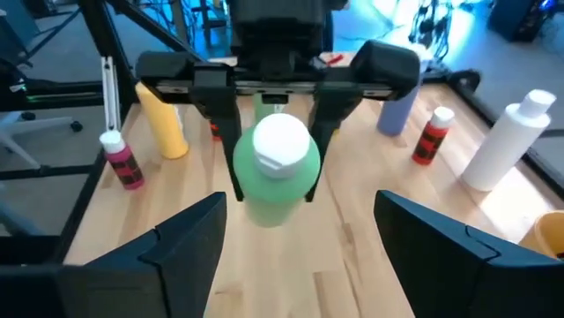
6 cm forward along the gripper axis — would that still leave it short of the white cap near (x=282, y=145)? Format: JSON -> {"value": false}
